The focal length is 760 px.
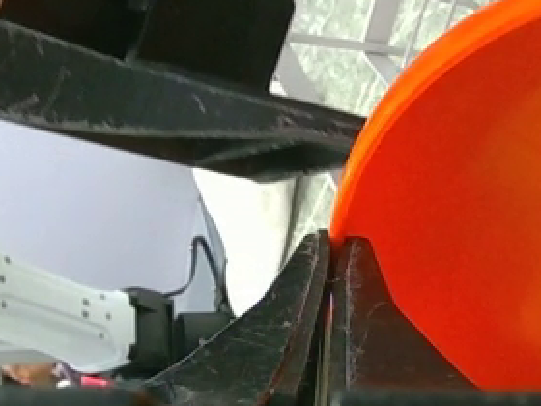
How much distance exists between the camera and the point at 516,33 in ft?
0.43

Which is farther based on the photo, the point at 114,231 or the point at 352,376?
the point at 114,231

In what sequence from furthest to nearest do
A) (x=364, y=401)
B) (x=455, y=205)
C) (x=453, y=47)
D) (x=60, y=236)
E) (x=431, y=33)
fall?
1. (x=60, y=236)
2. (x=431, y=33)
3. (x=455, y=205)
4. (x=453, y=47)
5. (x=364, y=401)

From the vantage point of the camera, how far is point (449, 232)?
0.537 ft

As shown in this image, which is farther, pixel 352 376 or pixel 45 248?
pixel 45 248

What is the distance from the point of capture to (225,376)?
8.3 centimetres

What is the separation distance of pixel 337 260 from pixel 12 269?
20.02 inches

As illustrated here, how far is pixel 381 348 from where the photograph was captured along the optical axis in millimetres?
90

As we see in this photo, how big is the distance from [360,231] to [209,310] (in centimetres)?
70.6

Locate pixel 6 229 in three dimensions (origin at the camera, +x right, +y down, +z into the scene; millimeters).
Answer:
(-324, 31, 992)

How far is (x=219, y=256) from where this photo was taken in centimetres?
87.0

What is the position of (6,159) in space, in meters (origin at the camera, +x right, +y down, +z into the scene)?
(-0.311, -0.053, 0.944)

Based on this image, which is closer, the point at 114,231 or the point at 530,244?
the point at 530,244

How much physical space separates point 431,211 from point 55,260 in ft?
3.06

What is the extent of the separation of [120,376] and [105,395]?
0.71 meters

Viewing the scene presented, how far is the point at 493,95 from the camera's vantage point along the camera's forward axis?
145mm

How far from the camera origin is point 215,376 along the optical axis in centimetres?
8.3

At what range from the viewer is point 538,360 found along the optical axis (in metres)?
0.17

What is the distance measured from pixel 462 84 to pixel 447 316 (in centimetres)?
5.6

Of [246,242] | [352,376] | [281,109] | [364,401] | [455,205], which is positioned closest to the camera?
[364,401]

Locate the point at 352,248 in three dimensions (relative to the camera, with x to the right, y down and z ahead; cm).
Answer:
(1.5, 0.8, 13.4)

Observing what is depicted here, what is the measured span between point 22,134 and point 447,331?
83.8 centimetres

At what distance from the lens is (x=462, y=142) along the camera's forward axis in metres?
0.15
